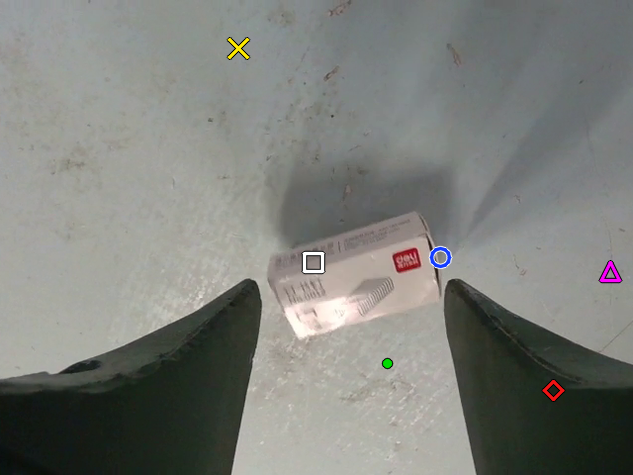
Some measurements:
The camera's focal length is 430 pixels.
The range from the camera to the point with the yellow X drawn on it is 13.1 cm.
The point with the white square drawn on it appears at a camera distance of 14.8 cm.
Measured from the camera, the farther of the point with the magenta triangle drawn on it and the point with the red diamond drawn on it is the point with the magenta triangle drawn on it.
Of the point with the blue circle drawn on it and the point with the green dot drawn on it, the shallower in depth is the point with the blue circle drawn on it.
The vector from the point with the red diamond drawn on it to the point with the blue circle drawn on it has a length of 9.6 cm.
